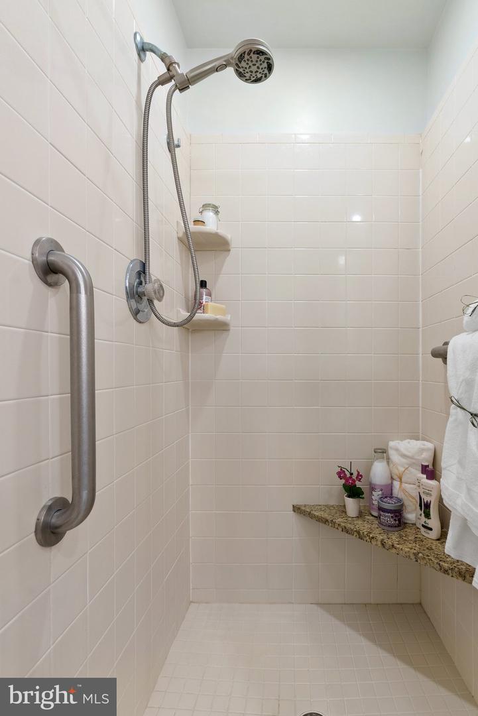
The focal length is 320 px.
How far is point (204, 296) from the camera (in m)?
1.244
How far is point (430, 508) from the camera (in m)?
1.089
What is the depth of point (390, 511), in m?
1.129
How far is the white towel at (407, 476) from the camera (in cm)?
124.0
